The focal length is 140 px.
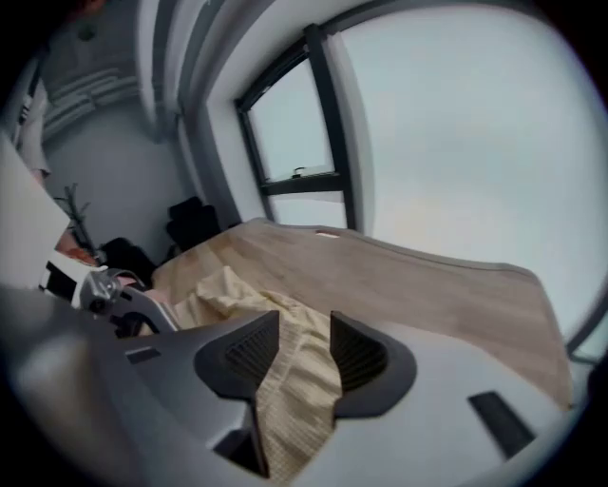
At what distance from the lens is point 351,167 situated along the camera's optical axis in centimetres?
63.6

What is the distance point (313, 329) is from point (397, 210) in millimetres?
713

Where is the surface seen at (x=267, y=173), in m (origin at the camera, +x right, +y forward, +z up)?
(-0.343, 1.269, 0.643)

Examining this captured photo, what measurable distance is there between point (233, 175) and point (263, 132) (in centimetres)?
46.2

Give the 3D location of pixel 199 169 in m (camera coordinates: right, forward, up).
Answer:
(-1.229, 1.375, 0.844)

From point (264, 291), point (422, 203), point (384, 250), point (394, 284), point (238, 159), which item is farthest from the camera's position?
point (238, 159)

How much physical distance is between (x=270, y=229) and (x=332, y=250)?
16.03 inches

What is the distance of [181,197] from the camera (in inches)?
62.90

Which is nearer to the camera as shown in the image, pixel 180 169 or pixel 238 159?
pixel 238 159

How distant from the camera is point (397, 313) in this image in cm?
20.9

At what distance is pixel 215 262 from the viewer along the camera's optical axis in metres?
0.538

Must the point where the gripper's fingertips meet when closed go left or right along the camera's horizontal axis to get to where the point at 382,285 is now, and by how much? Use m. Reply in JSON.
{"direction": "right", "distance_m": 0.175}

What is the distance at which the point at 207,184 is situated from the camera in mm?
1477

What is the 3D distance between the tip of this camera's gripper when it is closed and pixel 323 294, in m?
0.204

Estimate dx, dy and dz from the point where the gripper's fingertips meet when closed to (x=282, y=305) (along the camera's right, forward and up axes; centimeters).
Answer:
(-3.4, 16.2, -7.7)

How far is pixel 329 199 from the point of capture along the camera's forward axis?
2.940ft

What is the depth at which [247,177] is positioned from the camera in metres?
1.217

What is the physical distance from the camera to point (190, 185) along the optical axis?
5.367 ft

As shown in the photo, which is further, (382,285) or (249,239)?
(249,239)

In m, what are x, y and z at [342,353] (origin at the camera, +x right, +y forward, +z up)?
(0.028, 0.084, -0.080)

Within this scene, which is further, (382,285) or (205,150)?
(205,150)

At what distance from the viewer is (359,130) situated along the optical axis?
0.582 meters

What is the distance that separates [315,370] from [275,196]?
134.1cm

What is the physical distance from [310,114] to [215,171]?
111.5cm

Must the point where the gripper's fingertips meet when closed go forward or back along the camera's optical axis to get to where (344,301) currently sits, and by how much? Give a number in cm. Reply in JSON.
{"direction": "forward", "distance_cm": 15.9}

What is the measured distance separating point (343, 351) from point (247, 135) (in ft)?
5.008

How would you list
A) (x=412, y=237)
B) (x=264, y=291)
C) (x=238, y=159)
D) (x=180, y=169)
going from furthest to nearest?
(x=180, y=169) → (x=238, y=159) → (x=412, y=237) → (x=264, y=291)
